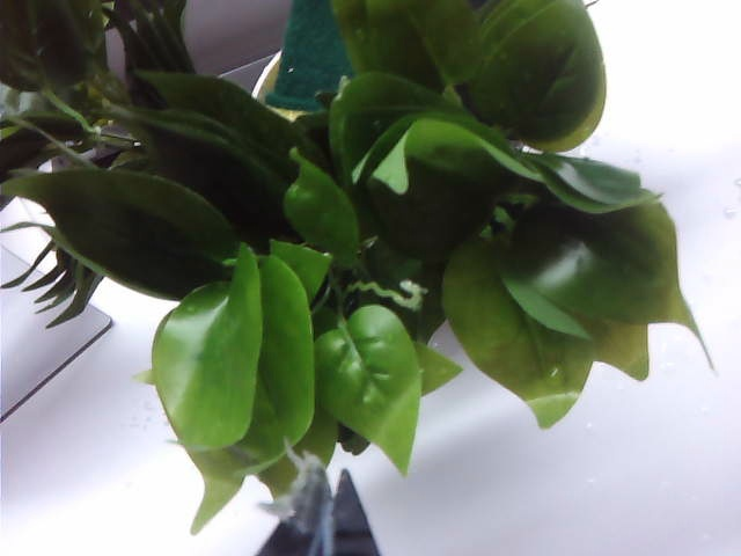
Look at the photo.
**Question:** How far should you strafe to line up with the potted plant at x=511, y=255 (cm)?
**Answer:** Estimate: 5.2 cm right.

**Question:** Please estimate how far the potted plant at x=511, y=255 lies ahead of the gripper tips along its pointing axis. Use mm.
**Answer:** About 92 mm along the axis.

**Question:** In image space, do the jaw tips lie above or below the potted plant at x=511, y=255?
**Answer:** The jaw tips appear below the potted plant at x=511, y=255 in the picture.

